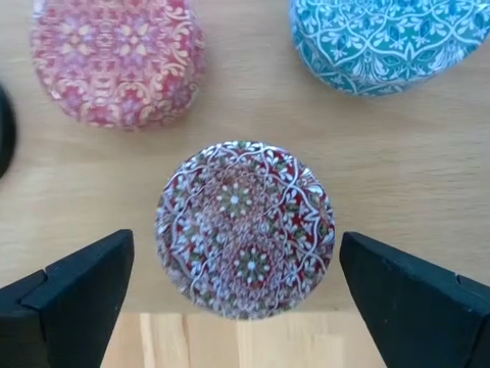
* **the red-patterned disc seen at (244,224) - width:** 6 cm.
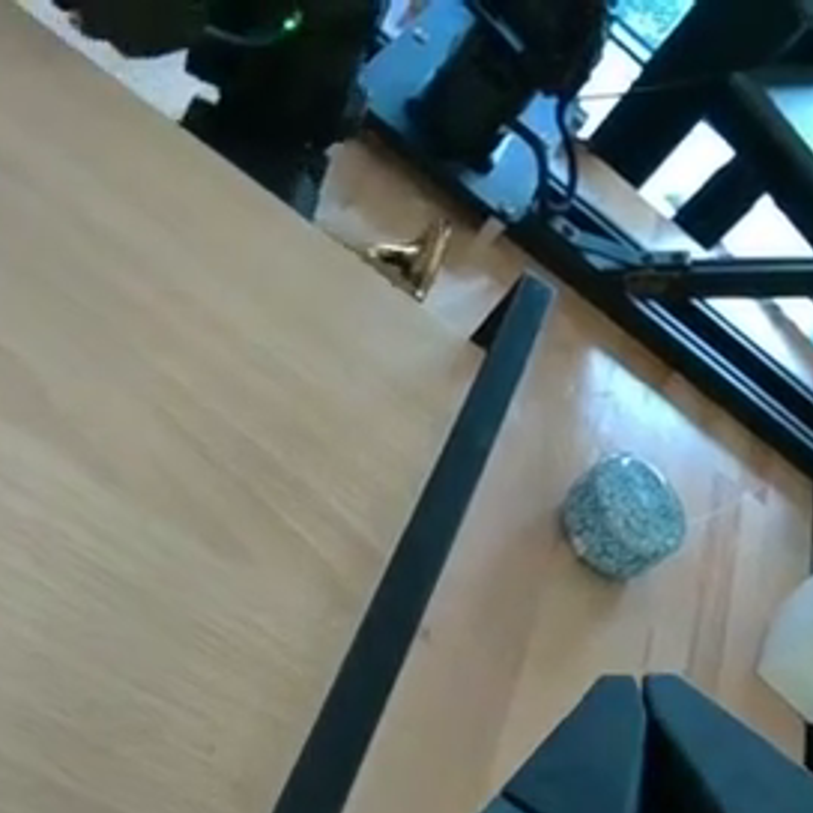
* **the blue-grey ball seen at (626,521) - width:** 6 cm.
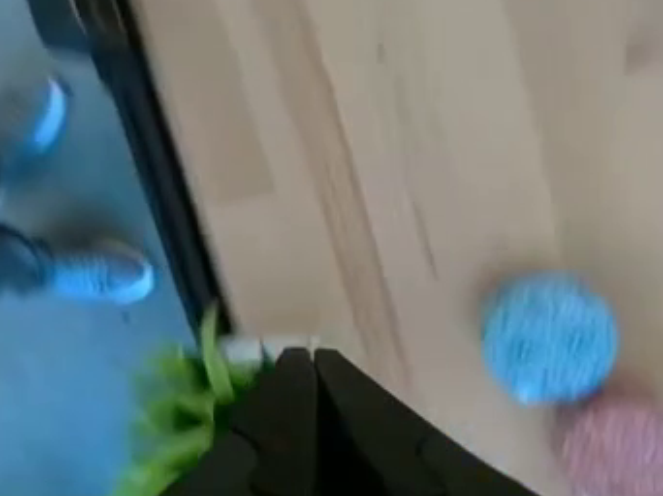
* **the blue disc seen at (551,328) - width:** 6 cm.
